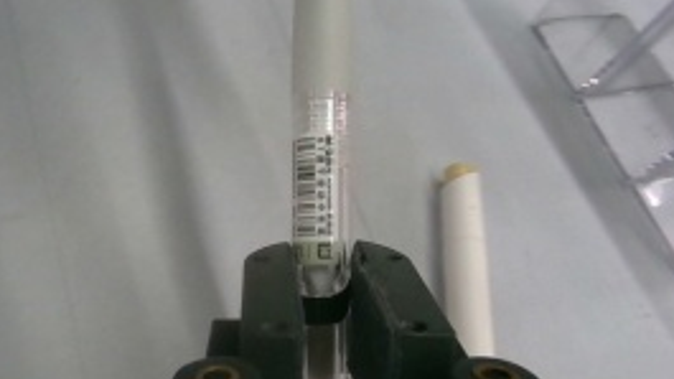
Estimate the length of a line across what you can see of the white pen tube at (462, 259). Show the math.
True size ≈ 1.3 cm
Opposite edges: (445, 261), (488, 258)
Size in pixels = sqrt((488 - 445)^2 + (261 - 258)^2) = 43 px
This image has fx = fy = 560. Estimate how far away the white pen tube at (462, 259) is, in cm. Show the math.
Distance from the camera = focal length * true size / size in pixels = 560 * 1.3 / 43 = 16.9 cm
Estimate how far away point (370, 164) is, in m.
0.188
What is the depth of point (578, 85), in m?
0.227
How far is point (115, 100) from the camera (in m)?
0.176
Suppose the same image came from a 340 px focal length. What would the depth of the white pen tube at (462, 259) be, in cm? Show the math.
Distance from the camera = focal length * true size / size in pixels = 340 * 1.3 / 43 = 10.3 cm
